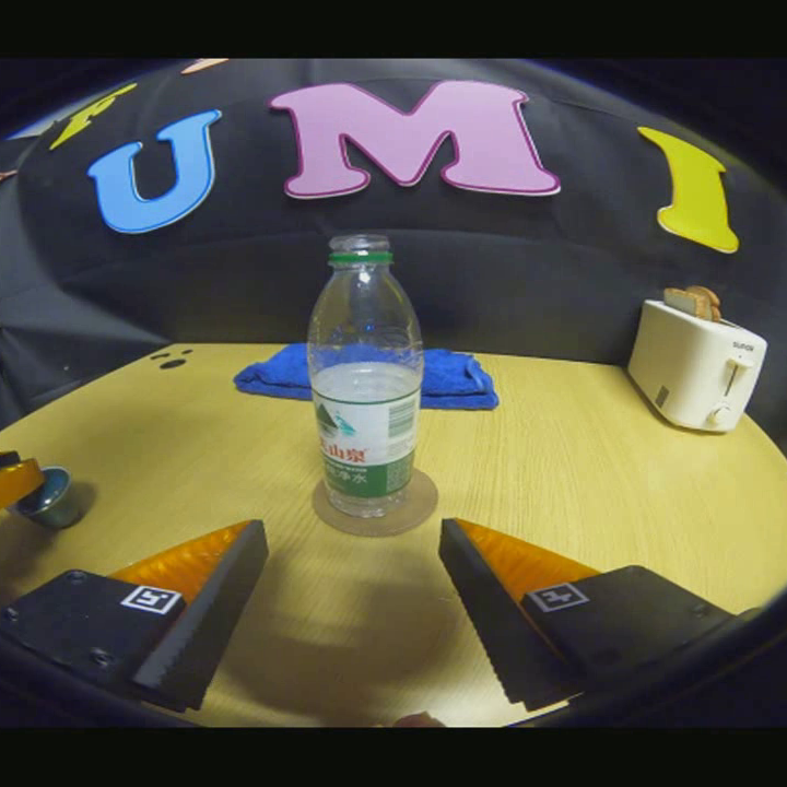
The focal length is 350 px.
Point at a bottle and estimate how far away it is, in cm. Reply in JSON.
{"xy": [364, 377], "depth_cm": 18.0}
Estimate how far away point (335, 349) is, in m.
0.177
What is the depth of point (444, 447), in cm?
32.2
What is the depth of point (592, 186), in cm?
29.2
